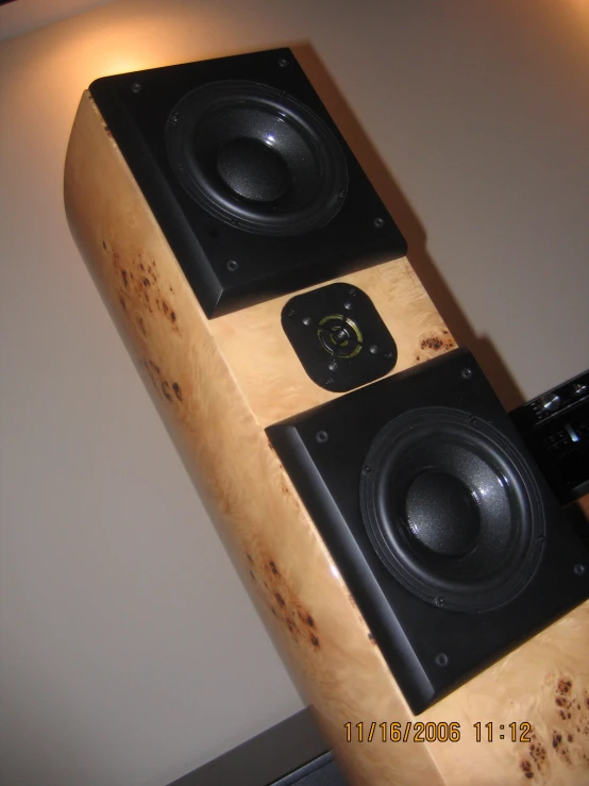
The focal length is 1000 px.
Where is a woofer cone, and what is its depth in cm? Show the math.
Position in the image: (452, 509)
Edges: (399, 416), (505, 601)
Apparent span = sqrt((505 - 399)^2 + (601 - 416)^2) = 213 px
Actual span: about 17.5 cm
Distance = focal length * actual span / apparent span = 1000 * 17.5 / 213 = 82.2 cm
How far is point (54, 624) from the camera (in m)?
1.097
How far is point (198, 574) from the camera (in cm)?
117.9
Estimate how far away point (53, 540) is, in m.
1.108
